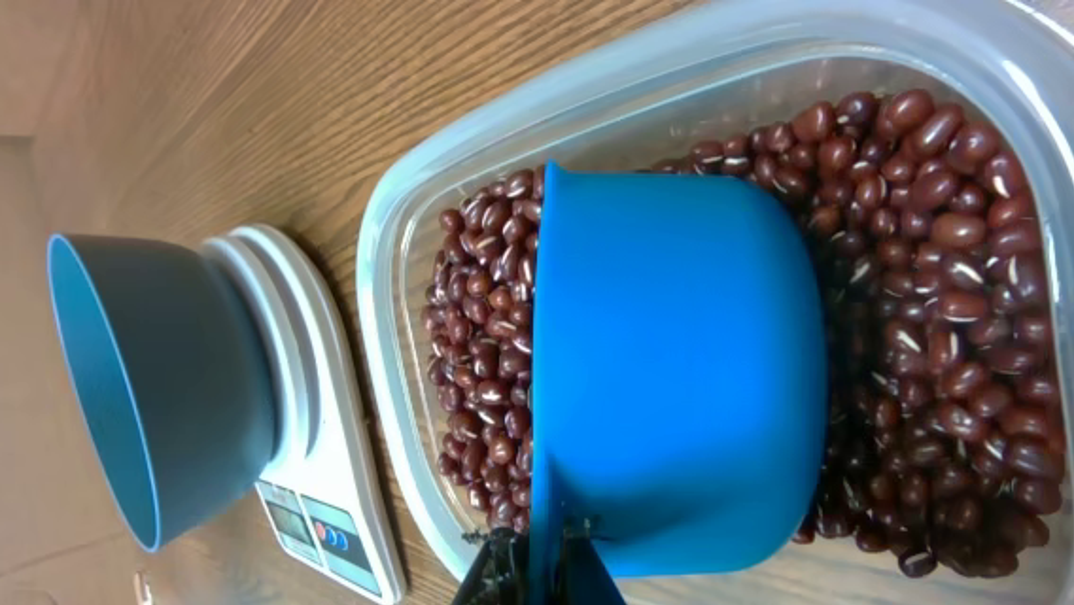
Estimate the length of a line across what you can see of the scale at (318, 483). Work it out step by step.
True size ≈ 22.0 cm
Opposite edges: (257, 224), (342, 585)
Size in the image = sqrt((342 - 257)^2 + (585 - 224)^2) = 371 px
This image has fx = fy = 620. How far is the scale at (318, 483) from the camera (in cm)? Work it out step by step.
Distance = focal length * true size / size in the image = 620 * 22.0 / 371 = 36.8 cm
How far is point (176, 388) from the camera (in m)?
0.264
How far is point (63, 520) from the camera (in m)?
0.930
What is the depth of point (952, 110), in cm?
9.5
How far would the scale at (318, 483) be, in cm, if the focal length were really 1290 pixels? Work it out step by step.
Distance = focal length * true size / size in the image = 1290 * 22.0 / 371 = 76.5 cm
